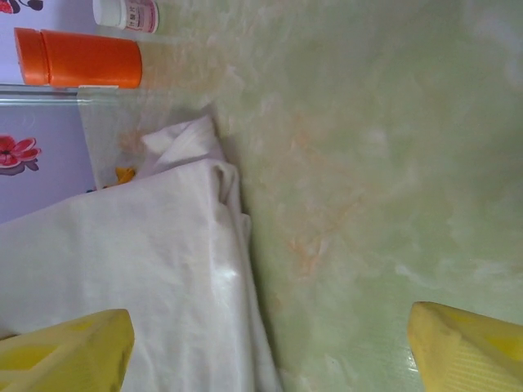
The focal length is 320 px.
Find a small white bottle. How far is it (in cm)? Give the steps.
Pixel: (127, 14)
Edge pixels: (94, 16), (158, 16)
Apparent size = 158 - 94 = 64 px
Real size ~ 5.5 cm
Depth = focal length * real size / apparent size = 320 * 5.5 / 64 = 27.5 cm
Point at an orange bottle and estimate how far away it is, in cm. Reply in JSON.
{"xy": [81, 59], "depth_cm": 31.4}
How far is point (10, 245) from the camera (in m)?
0.232
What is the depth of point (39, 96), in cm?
67.7
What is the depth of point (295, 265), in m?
0.205
